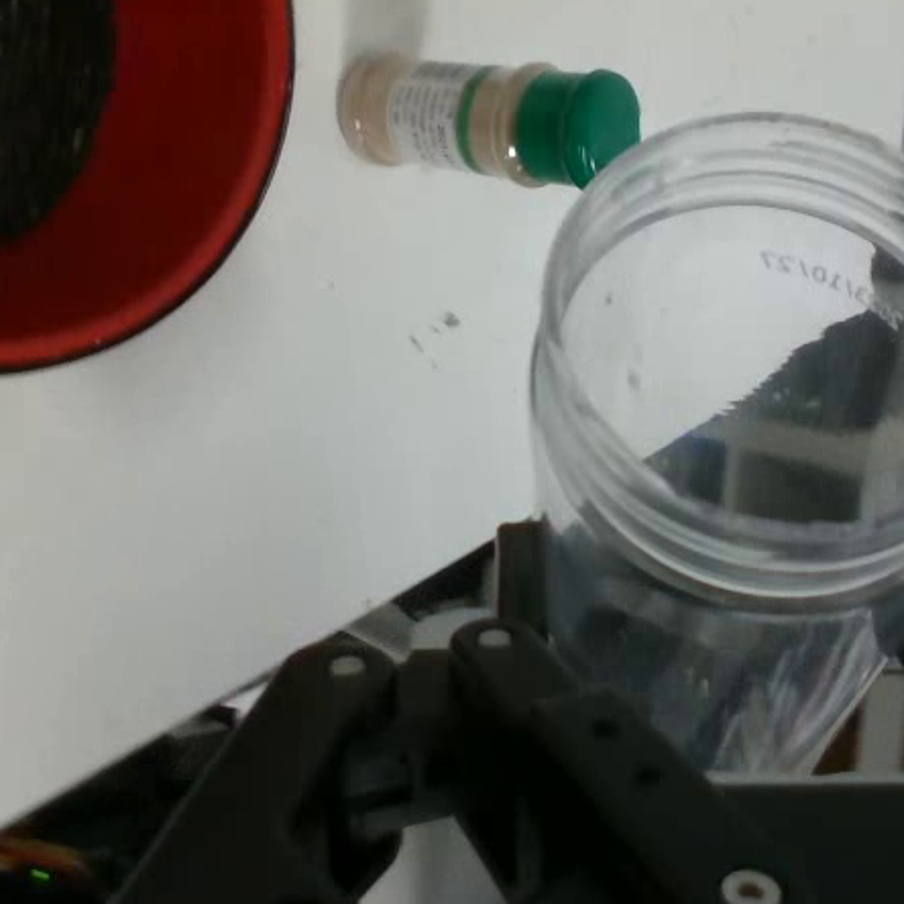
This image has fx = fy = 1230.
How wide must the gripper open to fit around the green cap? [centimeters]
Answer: 3.8
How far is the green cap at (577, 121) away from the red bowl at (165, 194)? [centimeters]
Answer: 11.8
